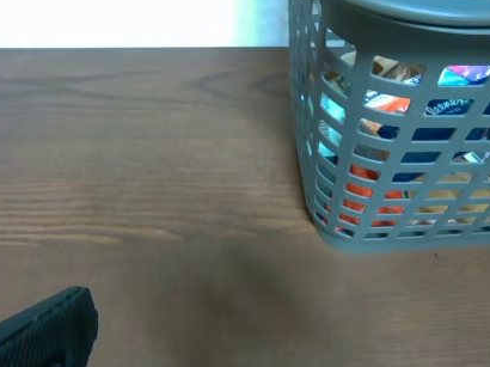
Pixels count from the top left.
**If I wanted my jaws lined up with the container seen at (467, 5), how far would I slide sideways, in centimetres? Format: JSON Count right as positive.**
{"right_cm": 7.6}

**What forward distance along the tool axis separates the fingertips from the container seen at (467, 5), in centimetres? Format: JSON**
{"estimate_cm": 9.6}

